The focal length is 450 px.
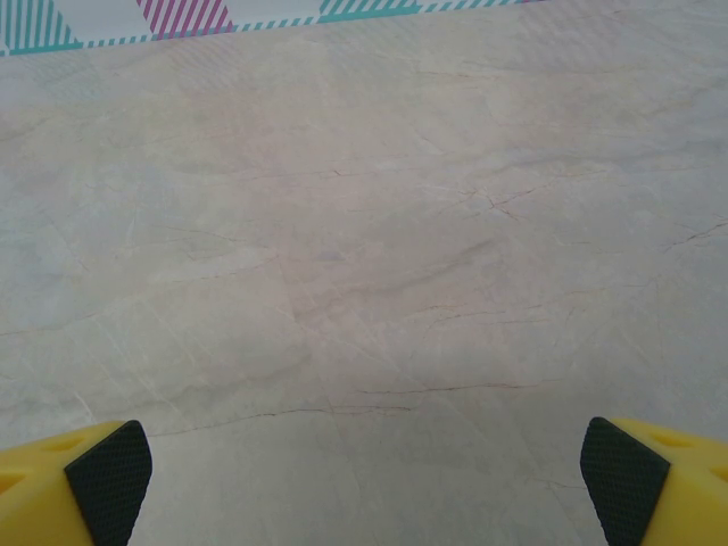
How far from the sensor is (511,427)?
15.3 cm

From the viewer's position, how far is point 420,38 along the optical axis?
0.329 m

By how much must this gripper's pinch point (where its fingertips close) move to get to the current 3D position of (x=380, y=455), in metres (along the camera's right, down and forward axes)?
(0.006, 0.027, 0.061)

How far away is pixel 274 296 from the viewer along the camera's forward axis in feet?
0.669

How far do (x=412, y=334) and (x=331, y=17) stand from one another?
0.339m

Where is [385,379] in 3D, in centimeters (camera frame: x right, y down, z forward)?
(1.0, 4.0, 17.1)

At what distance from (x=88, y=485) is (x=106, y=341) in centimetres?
14.8

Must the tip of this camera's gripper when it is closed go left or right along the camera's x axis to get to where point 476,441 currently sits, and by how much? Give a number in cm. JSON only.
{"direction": "right", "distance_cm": 3.9}

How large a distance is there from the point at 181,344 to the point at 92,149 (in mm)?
194

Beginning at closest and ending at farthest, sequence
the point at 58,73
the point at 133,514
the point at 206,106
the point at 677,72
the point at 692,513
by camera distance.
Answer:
the point at 692,513 → the point at 133,514 → the point at 677,72 → the point at 206,106 → the point at 58,73

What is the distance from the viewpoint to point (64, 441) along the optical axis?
0.080 meters

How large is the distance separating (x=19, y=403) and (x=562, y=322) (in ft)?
0.751

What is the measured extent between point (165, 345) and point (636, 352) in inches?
7.49

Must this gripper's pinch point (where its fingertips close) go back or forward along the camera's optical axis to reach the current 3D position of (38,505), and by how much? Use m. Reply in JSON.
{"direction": "back", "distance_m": 0.030}

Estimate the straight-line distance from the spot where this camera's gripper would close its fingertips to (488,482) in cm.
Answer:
7.2

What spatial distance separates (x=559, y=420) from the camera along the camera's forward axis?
152 mm

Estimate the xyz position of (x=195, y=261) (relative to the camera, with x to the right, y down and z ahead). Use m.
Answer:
(-0.083, -0.007, 0.226)

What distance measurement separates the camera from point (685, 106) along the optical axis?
23.8 centimetres

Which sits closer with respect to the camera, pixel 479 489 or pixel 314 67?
pixel 479 489

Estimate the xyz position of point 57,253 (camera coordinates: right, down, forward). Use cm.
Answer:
(-16.8, -1.2, 24.7)

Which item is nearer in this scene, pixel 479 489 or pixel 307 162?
pixel 479 489

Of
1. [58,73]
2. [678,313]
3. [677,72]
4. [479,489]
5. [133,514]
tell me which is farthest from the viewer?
[58,73]

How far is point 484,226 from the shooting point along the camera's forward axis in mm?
209

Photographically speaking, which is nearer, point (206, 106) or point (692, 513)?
point (692, 513)

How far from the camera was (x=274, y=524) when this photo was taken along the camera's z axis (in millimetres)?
146

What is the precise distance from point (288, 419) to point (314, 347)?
0.031m

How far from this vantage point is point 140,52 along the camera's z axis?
15.52 inches
